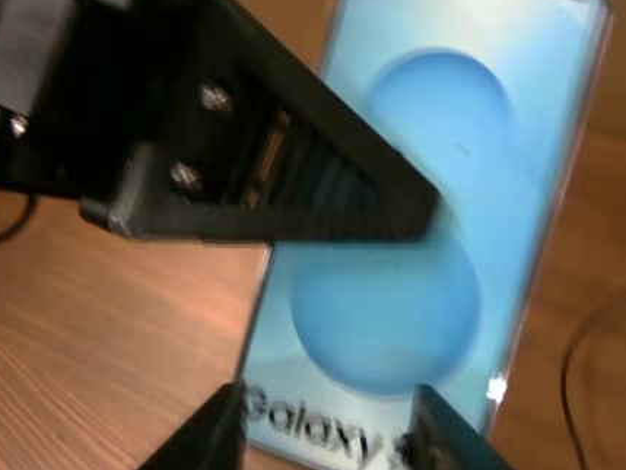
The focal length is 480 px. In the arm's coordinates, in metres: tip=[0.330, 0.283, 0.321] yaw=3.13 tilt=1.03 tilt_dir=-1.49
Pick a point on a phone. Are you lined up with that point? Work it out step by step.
Phone: at (460, 60)
Going straight down, the gripper lands at: (343, 434)
Error right in the image ≈ 0.036 m
Error up in the image ≈ 0.078 m
Image right, in the arm's axes = (cos(yaw), sin(yaw)) = (cos(3.13), sin(3.13)) = (-1.000, 0.012)
Image up, in the arm's axes = (-sin(yaw), cos(yaw)) = (-0.012, -1.000)
Move = error right * image right + error up * image up = 0.036 * (-1.000, 0.012) + 0.078 * (-0.012, -1.000) = (-0.037, -0.078) m
New position = tip + move = (0.330, 0.283) + (-0.037, -0.078) = (0.293, 0.205) m
Distance to move = sqrt((-0.037)^2 + (-0.078)^2) = 0.086 m
Lined up (within 0.02 m)? 0.086 >= 0.02, so no
